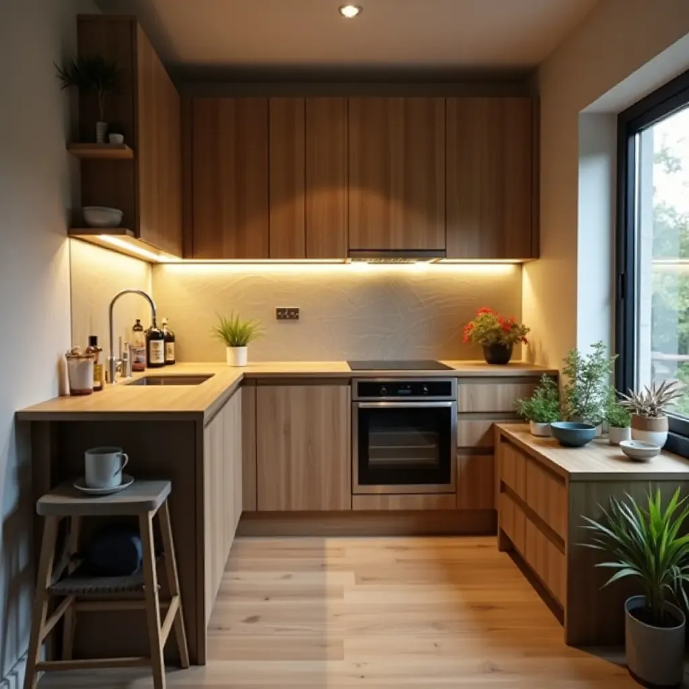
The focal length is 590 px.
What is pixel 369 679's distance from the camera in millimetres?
1918

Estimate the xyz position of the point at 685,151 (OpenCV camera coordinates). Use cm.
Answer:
(139, -78, 239)

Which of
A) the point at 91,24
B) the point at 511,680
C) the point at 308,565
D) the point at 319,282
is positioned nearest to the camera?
the point at 511,680

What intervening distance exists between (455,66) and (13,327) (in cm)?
269

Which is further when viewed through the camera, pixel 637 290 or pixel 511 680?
pixel 637 290

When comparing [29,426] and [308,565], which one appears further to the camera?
[308,565]

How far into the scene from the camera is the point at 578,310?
9.34 feet

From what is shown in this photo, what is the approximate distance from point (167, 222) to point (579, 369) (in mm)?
2082

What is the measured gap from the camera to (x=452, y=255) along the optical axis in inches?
132

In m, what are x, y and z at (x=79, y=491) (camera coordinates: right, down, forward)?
(-0.81, 0.45, 1.79)

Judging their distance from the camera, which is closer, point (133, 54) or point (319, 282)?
point (133, 54)

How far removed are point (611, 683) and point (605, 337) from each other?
1551mm

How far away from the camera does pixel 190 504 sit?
195 centimetres

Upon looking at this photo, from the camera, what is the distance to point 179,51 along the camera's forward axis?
3117 millimetres

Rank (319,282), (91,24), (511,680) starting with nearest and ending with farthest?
(511,680)
(91,24)
(319,282)

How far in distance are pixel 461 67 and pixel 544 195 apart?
2.86ft

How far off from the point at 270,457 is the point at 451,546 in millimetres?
1050

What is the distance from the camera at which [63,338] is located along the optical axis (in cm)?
227

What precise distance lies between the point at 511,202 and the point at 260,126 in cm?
148

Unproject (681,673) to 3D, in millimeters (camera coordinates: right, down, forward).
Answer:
(1075, 1051, 1874)

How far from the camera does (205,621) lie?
1.99 meters

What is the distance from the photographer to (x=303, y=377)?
308 cm

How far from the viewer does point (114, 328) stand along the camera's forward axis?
9.45 ft
